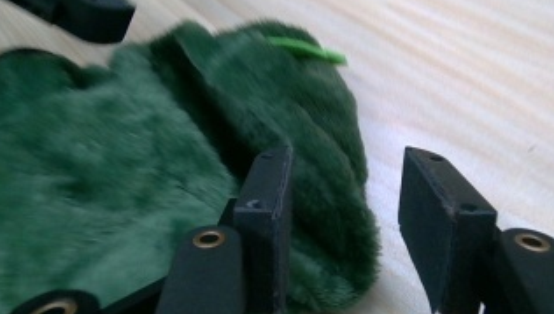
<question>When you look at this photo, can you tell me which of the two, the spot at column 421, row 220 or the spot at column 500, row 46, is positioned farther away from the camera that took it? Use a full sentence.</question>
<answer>Of the spot at column 421, row 220 and the spot at column 500, row 46, the one sitting further away is the spot at column 500, row 46.</answer>
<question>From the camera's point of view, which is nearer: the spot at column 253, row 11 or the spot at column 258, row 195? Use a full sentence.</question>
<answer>Of the spot at column 253, row 11 and the spot at column 258, row 195, nearest the camera position is the spot at column 258, row 195.</answer>
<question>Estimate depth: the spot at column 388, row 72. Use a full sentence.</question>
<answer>From the viewpoint of this photo, the spot at column 388, row 72 is 180 mm away.</answer>
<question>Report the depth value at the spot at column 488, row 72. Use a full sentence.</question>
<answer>The picture puts the spot at column 488, row 72 at a depth of 170 mm.</answer>
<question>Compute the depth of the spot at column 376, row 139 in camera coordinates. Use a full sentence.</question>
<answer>The estimated depth of the spot at column 376, row 139 from the camera is 164 mm.</answer>
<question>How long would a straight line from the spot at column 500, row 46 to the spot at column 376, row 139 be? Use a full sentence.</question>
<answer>Going straight from the spot at column 500, row 46 to the spot at column 376, row 139 covers 81 mm.</answer>
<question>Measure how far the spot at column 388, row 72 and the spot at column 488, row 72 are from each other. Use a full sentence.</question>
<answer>The vector from the spot at column 388, row 72 to the spot at column 488, row 72 has a length of 46 mm.</answer>
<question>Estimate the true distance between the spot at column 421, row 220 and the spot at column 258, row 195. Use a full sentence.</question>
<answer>The actual distance between the spot at column 421, row 220 and the spot at column 258, row 195 is close to 39 mm.</answer>
